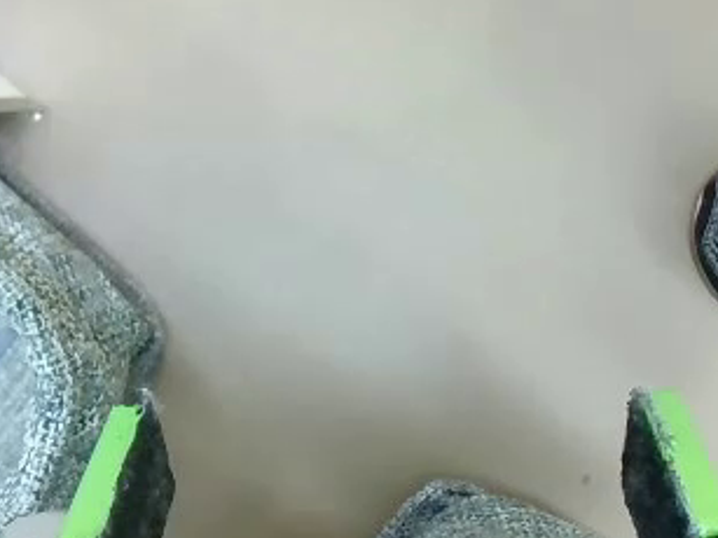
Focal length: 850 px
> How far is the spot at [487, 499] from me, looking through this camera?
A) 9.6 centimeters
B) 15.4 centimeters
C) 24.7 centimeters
C
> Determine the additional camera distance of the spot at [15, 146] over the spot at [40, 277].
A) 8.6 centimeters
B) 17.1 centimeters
A
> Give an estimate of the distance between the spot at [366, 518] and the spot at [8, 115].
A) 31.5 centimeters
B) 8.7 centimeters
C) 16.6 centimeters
C
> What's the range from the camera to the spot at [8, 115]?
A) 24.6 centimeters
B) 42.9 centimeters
A
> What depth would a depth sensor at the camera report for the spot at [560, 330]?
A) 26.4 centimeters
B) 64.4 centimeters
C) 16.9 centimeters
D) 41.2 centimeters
A
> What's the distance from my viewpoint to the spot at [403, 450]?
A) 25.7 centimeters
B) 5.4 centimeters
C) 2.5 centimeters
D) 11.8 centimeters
A
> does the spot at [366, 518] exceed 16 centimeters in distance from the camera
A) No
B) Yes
B
